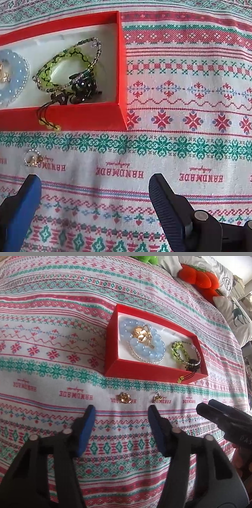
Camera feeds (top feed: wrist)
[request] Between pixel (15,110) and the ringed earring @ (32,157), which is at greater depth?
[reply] The ringed earring @ (32,157)
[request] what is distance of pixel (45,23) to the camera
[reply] ~16 cm
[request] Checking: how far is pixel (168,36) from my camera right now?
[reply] ~20 cm
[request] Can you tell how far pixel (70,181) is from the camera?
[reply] ~17 cm
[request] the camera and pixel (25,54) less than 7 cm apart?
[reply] No
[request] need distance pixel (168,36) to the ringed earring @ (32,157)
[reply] ~20 cm
